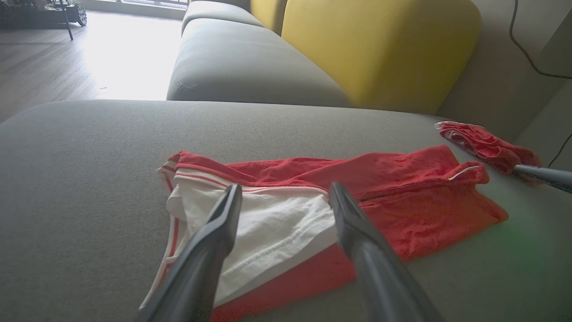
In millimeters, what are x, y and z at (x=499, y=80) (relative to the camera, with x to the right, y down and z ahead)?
(637, -239, 633)

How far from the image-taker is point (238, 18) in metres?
1.459

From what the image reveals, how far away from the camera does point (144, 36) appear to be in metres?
1.964

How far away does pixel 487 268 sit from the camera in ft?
0.839

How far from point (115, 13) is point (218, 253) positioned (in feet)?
12.103

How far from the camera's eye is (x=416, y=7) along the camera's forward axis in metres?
0.574

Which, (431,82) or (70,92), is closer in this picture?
(431,82)

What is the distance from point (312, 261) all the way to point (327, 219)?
0.044m

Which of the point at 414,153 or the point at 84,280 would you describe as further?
the point at 414,153

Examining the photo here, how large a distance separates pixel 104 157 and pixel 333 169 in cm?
28.1

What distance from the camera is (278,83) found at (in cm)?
65.8

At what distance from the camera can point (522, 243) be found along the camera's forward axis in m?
0.294

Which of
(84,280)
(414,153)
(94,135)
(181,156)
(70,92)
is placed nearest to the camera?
(84,280)

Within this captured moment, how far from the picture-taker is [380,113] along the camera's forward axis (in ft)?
1.695

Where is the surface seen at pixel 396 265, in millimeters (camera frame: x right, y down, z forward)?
(32, 30, 64)

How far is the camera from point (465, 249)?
10.45 inches

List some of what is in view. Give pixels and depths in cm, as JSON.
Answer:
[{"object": "yellow cushion", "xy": [380, 47], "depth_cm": 65.4}]

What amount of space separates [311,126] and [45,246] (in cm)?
36.2
